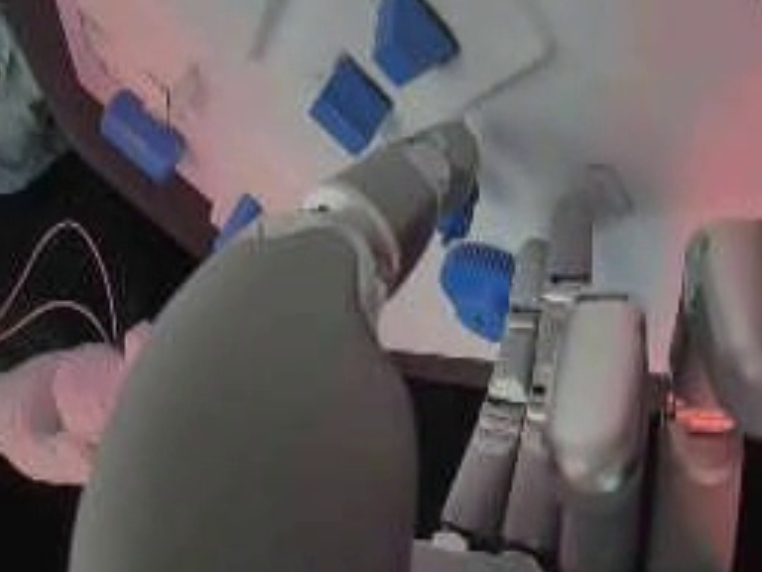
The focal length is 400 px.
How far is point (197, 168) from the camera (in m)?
0.284
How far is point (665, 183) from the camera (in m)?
0.109
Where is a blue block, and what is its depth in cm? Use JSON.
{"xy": [412, 37], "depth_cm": 9.1}
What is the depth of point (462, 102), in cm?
11.6
